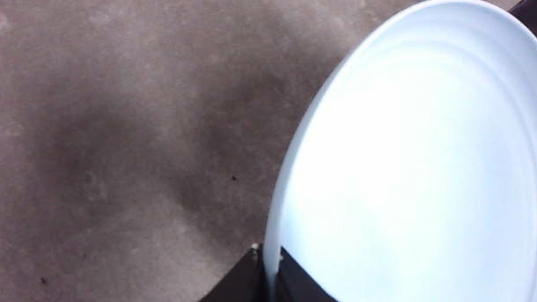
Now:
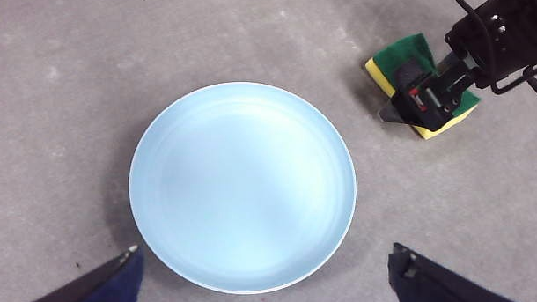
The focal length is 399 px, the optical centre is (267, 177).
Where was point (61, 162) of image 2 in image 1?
[16, 144]
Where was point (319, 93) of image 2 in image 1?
hidden
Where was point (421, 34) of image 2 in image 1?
hidden
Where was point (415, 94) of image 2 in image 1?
moved
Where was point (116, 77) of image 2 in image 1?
[88, 33]
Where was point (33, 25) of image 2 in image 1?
out of view
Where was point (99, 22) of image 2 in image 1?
out of view
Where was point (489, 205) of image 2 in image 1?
hidden
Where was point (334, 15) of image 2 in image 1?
out of view
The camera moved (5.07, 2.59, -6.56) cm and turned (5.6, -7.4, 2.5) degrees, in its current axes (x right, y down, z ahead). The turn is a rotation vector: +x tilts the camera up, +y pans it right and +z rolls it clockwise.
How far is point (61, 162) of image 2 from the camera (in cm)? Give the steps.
In image 1: (16, 144)
Lens distortion: small
With the camera's turn undone = (16, 144) rotated by (-5.6, 7.4, -2.5) degrees = (83, 193)
Parallax in y = 193 − 162 = 31 px
Pixels from centre = 193 − 177 = 16 px
Depth = (focal length × move down − pixels from centre × move ahead) / parallax = (399 × 2.59 − 16 × (-6.56)) / 31 = (1033.41 − (-104.96)) / 31 = 1138.37 / 31 = 36.7 cm
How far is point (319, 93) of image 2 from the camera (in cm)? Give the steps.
In image 1: hidden, so can't triangulate
Depth by eye ≈ 42.8 cm
